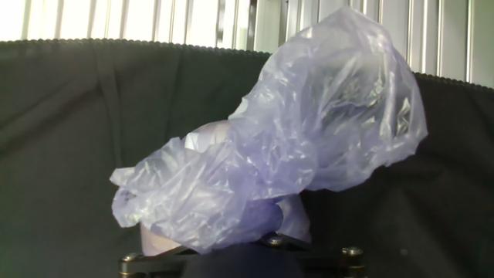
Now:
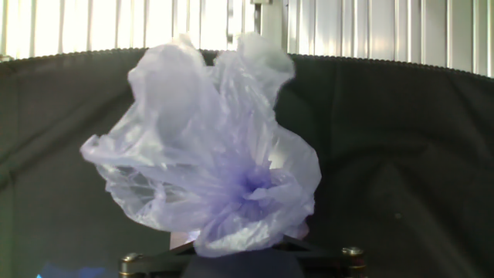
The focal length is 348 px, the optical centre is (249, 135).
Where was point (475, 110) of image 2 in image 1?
out of view
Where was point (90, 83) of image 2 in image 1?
[55, 75]
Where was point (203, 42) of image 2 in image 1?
[189, 37]
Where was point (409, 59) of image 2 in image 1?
[424, 72]
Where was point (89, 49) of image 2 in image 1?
[56, 37]
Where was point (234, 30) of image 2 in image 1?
[225, 26]
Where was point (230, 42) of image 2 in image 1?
[220, 38]
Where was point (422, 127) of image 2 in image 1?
[436, 149]
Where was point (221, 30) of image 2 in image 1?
[210, 25]
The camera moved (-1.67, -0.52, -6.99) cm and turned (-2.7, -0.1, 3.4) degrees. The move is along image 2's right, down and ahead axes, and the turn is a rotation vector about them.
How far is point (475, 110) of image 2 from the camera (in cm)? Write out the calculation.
Same point in image 1: out of view, so can't triangulate
Estimated depth ≈ 50.7 cm
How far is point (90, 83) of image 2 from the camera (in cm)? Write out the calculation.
Same point in image 1: (55, 75)
Lens distortion: small
Corrected for the turn = (55, 75) rotated by (2.7, 0.1, -3.4) degrees = (50, 70)
Parallax in x = 50 − 90 = -40 px
Pixels from centre = 50 − 249 = -199 px
Depth = (focal length × move right − pixels from centre × move ahead) ÷ parallax = (348 × (-1.67) − (-199) × (-6.99)) ÷ (-40) = (-581.16 − 1391.01) ÷ (-40) = -1972.17 ÷ (-40) = 49.3 cm
